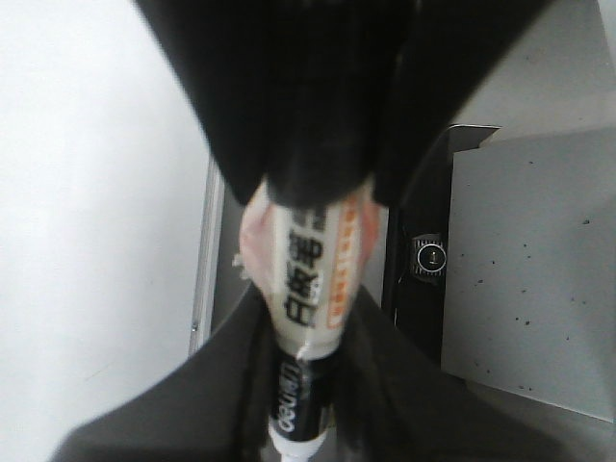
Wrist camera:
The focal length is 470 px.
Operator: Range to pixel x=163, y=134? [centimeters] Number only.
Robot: 33.0
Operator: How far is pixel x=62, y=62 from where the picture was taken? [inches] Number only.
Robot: 10.8
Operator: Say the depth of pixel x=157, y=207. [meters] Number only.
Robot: 0.327
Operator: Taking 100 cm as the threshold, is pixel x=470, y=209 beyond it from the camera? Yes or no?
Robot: no
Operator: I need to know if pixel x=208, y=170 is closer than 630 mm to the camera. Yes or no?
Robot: yes
